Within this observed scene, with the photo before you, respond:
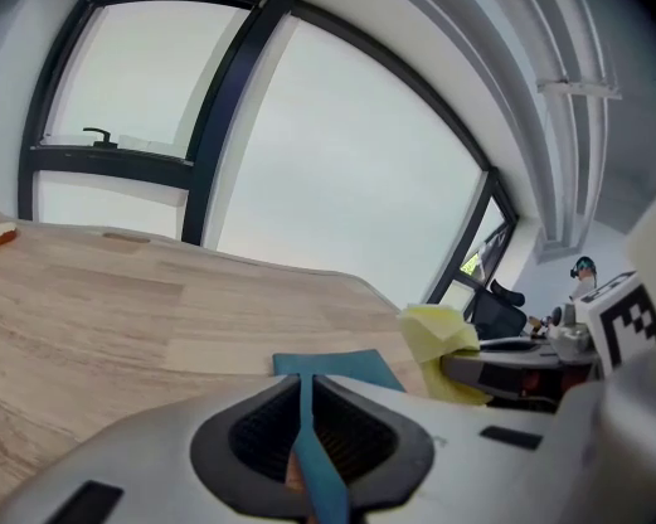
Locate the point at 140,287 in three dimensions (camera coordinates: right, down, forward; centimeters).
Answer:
(-25.6, 2.9, 18.8)

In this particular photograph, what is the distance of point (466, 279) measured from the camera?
62.62 inches

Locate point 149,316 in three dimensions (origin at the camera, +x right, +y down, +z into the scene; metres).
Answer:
(-0.204, 0.059, 0.157)

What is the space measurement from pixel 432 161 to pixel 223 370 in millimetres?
1344

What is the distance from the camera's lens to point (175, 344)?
5.74 inches

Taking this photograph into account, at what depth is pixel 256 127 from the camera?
657mm

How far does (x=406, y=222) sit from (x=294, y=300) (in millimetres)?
986

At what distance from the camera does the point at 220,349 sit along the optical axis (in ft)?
0.55

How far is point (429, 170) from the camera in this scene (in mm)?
1045

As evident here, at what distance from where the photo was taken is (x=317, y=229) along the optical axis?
91.9 centimetres

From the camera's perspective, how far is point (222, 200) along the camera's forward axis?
70.8 cm

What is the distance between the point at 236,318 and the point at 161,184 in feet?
2.24

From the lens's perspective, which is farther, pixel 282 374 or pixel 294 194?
pixel 294 194

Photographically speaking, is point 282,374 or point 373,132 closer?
point 282,374

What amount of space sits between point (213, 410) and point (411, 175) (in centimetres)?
121.3

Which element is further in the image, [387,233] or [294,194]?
[387,233]

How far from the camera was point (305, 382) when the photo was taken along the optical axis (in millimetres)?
164

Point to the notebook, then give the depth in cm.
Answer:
(339, 367), 19.8 cm
